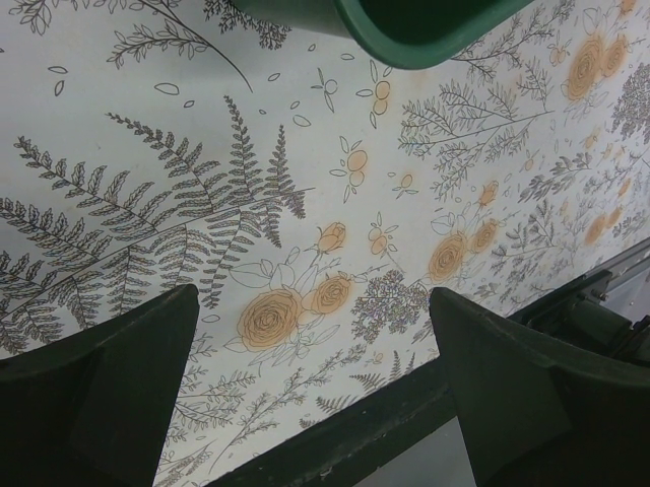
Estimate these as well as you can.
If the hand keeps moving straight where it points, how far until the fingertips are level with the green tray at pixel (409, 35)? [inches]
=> 0.9 inches
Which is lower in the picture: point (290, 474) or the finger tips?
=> point (290, 474)
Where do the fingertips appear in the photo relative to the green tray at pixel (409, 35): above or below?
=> below
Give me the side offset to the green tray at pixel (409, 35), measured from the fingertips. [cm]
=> 2.4 centimeters to the right
